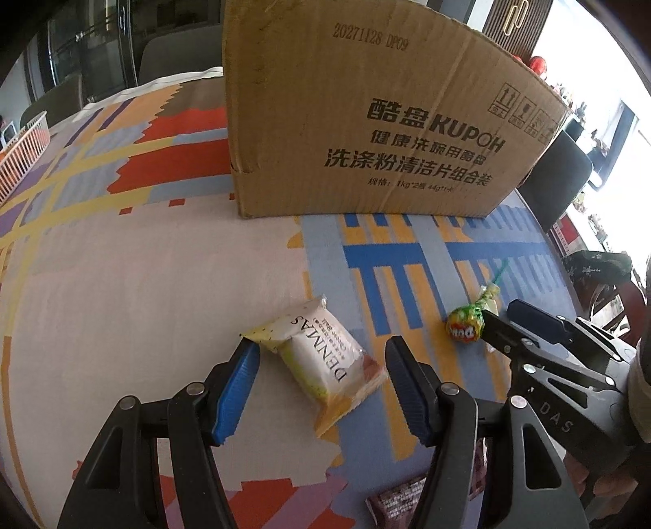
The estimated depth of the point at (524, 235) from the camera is 21.8 centimetres.
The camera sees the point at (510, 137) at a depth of 11.2 centimetres.
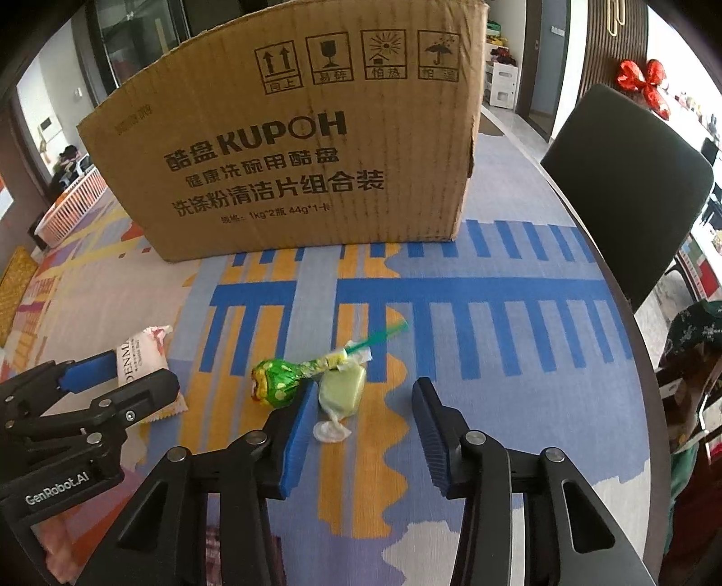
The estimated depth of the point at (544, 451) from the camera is 6.4 centimetres.
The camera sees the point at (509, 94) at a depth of 214.8 centimetres.
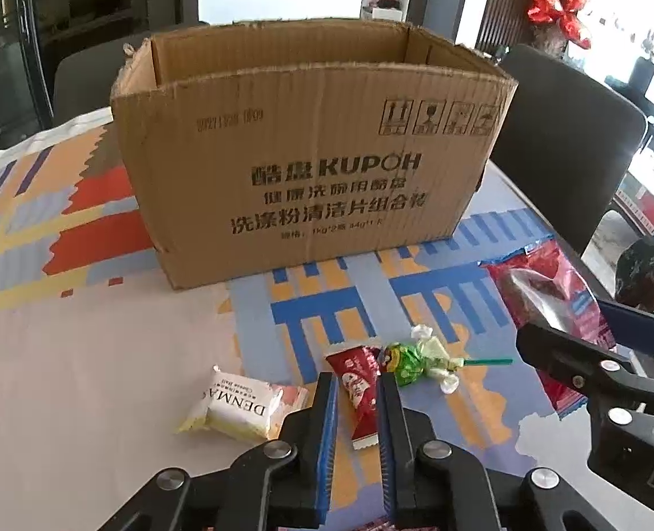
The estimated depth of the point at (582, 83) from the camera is 49.6 centimetres.
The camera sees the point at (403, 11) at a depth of 270.4 centimetres.
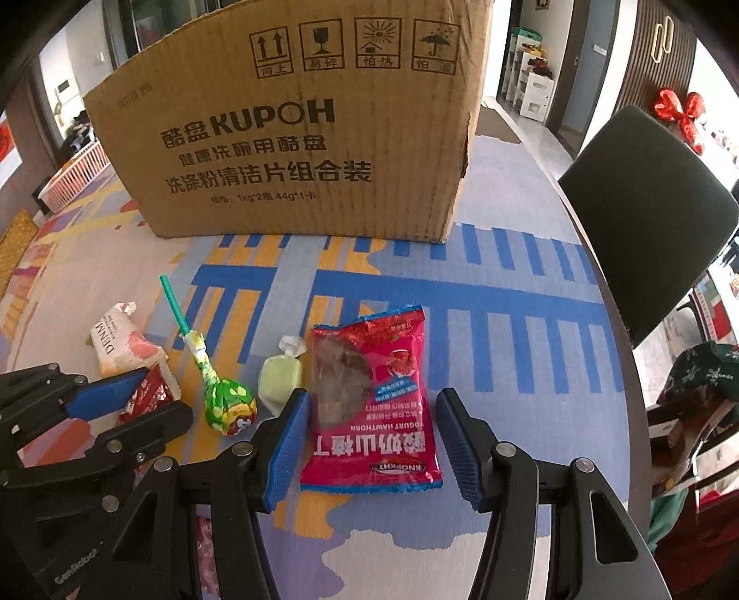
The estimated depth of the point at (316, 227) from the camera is 16.9 centimetres.
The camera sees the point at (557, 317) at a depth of 14.5 centimetres.
